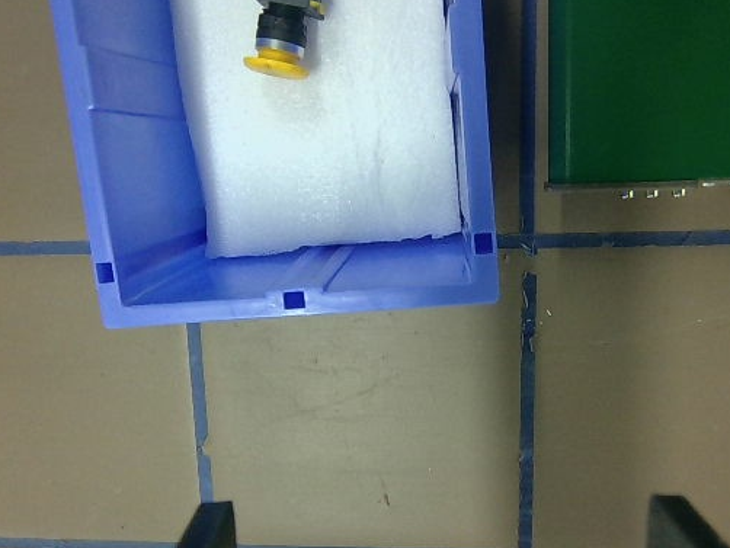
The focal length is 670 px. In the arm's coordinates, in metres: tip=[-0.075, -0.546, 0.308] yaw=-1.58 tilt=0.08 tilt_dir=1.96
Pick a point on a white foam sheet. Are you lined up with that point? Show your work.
White foam sheet: at (336, 157)
Spot straight below the gripper: (436, 290)
Gap right in the picture ≈ -0.061 m
Gap up in the picture ≈ 0.091 m
Picture right, in the arm's axes = (cos(yaw), sin(yaw)) = (cos(-1.58), sin(-1.58)) = (-0.009, -1.000)
Picture up, in the arm's axes = (-sin(yaw), cos(yaw)) = (1.000, -0.009)
Move = gap right * picture right + gap up * picture up = -0.061 * (-0.009, -1.000) + 0.091 * (1.000, -0.009) = (0.092, 0.060) m
Goal = tip + move = (-0.075, -0.546) + (0.092, 0.060) = (0.017, -0.486) m
Length of the move = sqrt(0.092^2 + 0.060^2) = 0.110 m
Lined up (within 0.02 m)? 0.110 >= 0.02, so no
